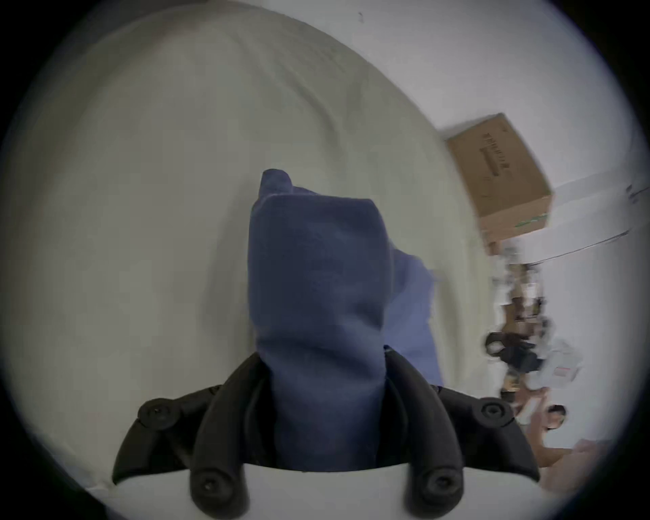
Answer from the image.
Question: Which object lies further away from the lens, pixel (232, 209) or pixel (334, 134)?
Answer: pixel (334, 134)

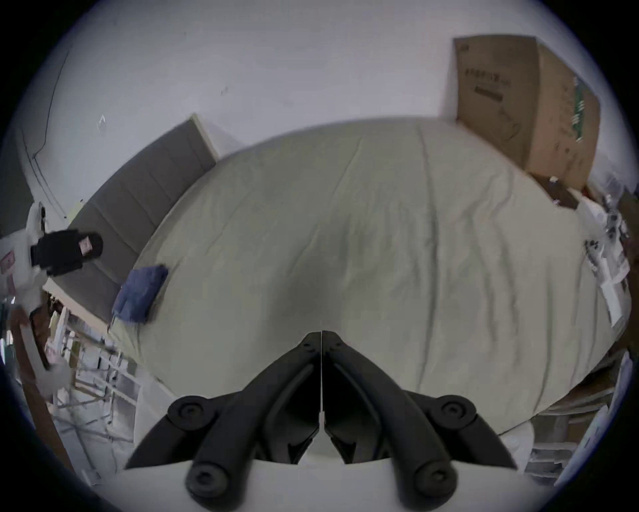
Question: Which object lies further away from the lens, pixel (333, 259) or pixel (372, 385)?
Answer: pixel (333, 259)

